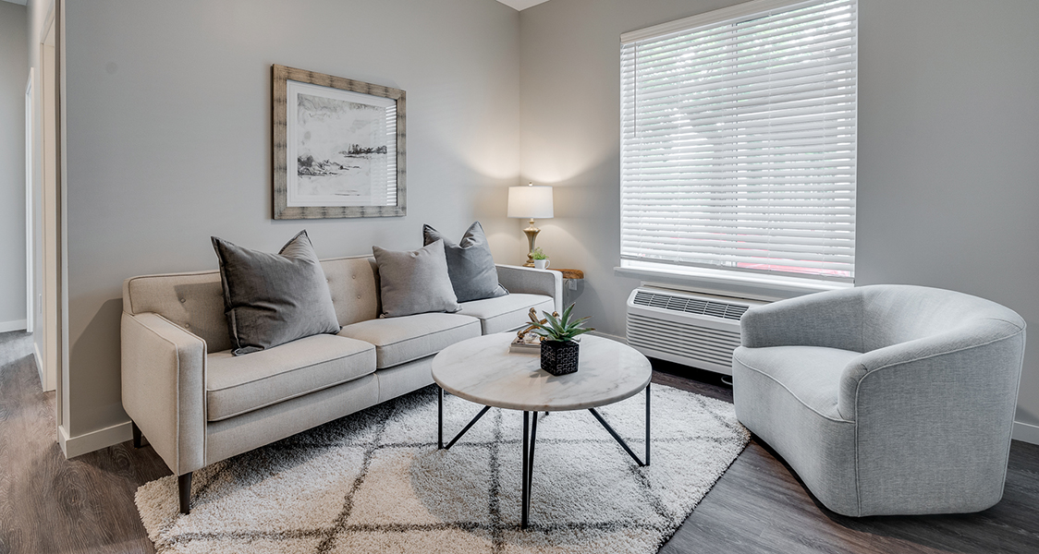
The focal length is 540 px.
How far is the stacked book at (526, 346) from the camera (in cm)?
228.5
